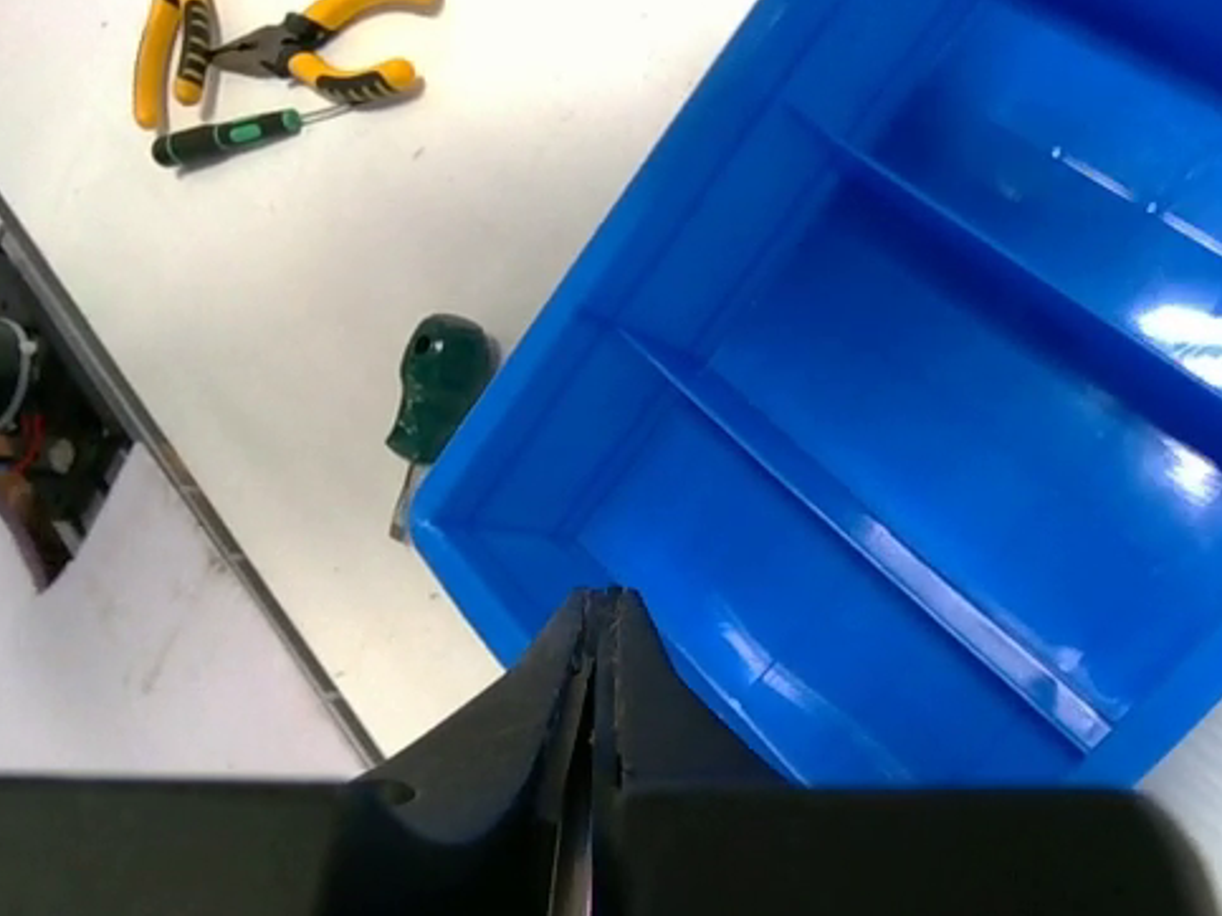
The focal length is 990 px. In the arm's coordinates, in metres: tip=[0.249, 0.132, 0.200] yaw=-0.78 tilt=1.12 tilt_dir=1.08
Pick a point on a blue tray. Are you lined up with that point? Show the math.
Blue tray: pixel (998, 358)
Going straight down, the gripper lands at: (928, 634)
Error right in the image ≈ 0.024 m
Error up in the image ≈ 0.085 m
Image right, in the arm's axes = (cos(yaw), sin(yaw)) = (cos(-0.78), sin(-0.78)) = (0.711, -0.703)
Image up, in the arm's axes = (-sin(yaw), cos(yaw)) = (0.703, 0.711)
Move = error right * image right + error up * image up = 0.024 * (0.711, -0.703) + 0.085 * (0.703, 0.711) = (0.077, 0.044) m
Target = tip + move = (0.249, 0.132) + (0.077, 0.044) = (0.326, 0.176) m
Distance to move = sqrt(0.077^2 + 0.044^2) = 0.089 m
Lined up (within 0.02 m)? 0.089 >= 0.02, so no
